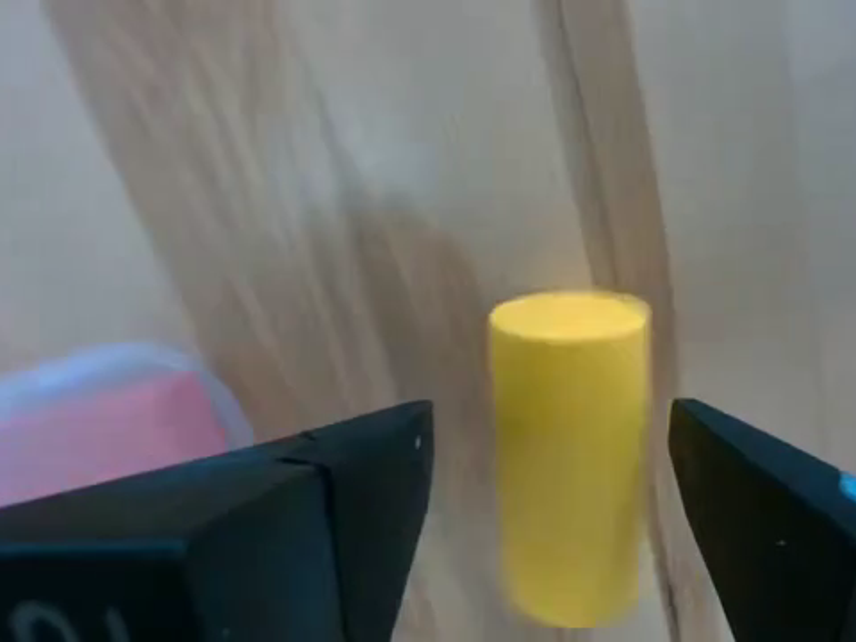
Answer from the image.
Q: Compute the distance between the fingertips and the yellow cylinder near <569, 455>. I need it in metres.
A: 0.013
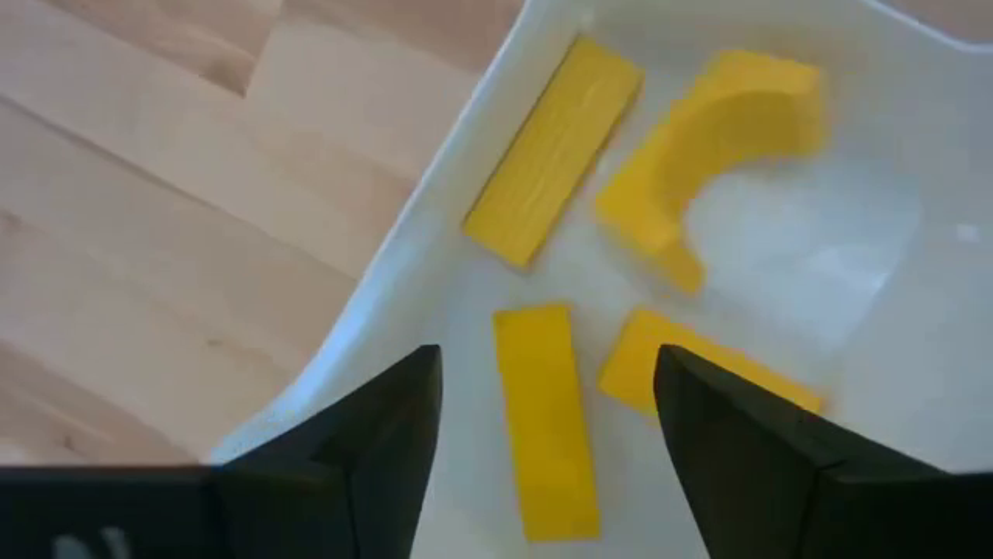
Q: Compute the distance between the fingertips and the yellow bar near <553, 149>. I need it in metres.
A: 0.089
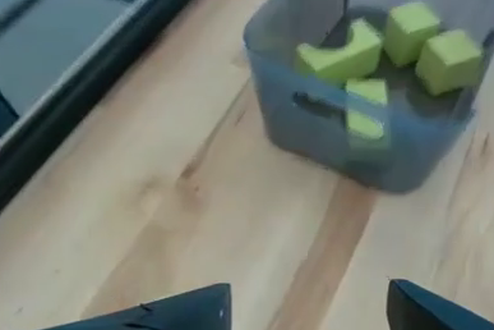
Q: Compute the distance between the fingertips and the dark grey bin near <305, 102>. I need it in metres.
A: 0.158
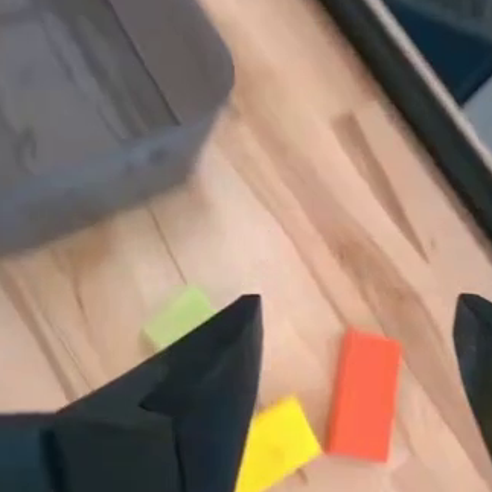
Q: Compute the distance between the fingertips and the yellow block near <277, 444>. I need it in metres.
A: 0.146
